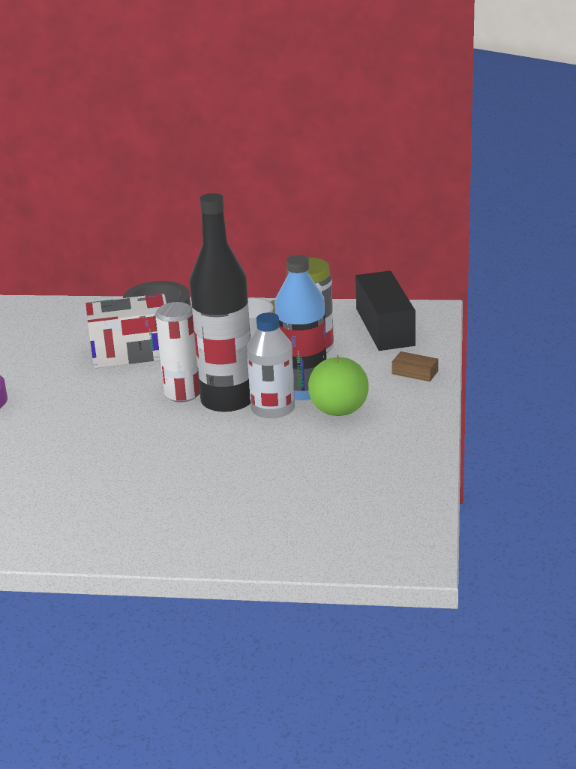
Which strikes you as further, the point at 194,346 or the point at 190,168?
the point at 190,168

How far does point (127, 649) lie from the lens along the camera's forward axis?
7.935 ft

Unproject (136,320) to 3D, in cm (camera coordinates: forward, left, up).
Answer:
(197.3, 22.0, 9.3)

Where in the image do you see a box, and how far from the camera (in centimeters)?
(385, 310), 198.7 centimeters

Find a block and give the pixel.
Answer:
(415, 366)

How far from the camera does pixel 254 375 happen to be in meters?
1.83

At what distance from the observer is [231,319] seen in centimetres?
180.9

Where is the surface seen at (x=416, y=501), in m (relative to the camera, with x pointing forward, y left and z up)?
(1.674, -0.158, -0.143)

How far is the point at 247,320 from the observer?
183.4cm

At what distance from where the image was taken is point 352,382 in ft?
5.94

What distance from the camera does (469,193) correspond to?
241.5 cm

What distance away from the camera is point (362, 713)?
2.25m

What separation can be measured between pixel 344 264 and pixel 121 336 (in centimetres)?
65.3

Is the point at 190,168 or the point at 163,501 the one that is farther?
the point at 190,168

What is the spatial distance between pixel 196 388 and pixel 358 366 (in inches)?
9.25

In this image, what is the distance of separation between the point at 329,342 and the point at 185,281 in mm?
644

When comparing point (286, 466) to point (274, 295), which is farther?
point (274, 295)

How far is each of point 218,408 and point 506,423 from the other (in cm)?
127.2

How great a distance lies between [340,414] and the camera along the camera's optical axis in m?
1.83
